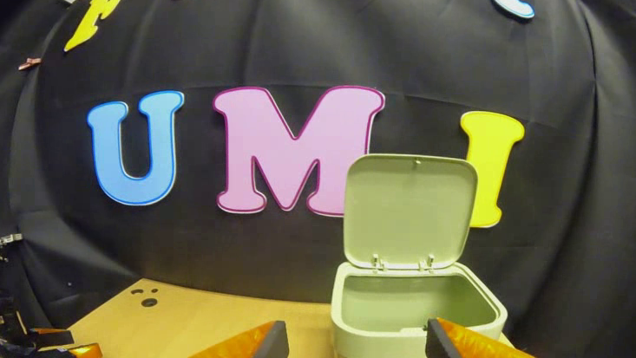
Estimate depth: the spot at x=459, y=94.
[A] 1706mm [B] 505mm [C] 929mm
B
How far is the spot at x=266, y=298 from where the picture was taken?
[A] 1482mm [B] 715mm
B
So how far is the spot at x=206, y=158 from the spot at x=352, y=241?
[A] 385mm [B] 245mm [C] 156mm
A
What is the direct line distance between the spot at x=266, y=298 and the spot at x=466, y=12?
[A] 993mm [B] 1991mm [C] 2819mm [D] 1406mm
A
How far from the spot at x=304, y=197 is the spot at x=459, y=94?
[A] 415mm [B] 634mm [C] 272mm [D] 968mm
A
